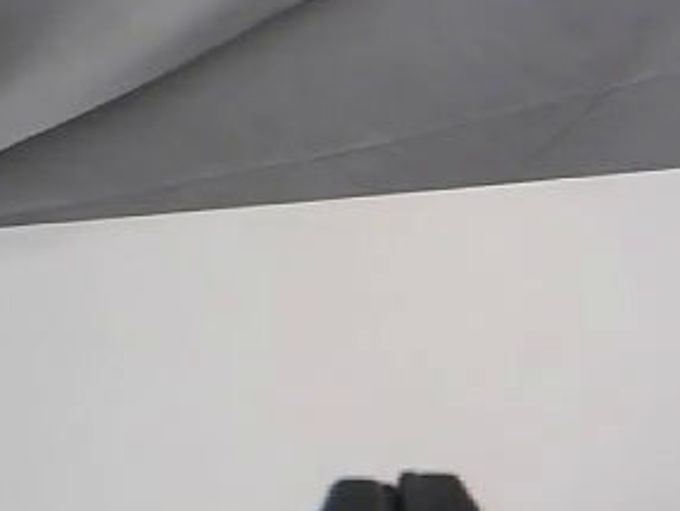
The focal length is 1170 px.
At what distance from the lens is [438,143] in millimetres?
1060

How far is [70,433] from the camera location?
1.554 ft

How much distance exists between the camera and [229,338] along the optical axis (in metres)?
0.525

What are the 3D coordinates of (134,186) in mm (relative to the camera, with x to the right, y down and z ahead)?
(-180, -60, 1037)

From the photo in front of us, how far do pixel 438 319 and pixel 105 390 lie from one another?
0.149 meters

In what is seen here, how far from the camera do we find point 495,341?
0.508 meters

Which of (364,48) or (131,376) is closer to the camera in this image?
(131,376)

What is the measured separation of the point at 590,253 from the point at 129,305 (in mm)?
222

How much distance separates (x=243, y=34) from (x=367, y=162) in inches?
6.41

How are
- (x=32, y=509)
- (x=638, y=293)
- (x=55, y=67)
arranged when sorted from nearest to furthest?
(x=32, y=509) < (x=638, y=293) < (x=55, y=67)

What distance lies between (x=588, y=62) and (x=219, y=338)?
62.4 centimetres

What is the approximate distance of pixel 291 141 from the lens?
1033 mm

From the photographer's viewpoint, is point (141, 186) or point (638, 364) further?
point (141, 186)

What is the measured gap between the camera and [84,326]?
54.0 centimetres

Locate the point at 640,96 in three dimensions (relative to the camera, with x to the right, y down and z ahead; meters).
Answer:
(0.274, -0.145, 1.063)

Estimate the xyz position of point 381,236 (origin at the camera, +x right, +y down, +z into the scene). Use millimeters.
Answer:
(21, -10, 594)

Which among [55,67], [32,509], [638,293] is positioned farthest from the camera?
[55,67]

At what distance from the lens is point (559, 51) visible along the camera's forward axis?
1035 mm

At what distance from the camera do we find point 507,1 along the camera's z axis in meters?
1.006

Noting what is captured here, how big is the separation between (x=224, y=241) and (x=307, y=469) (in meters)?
0.184

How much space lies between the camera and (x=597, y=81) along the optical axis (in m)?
1.053

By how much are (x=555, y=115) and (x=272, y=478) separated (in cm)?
69.4

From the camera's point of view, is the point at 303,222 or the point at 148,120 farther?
the point at 148,120
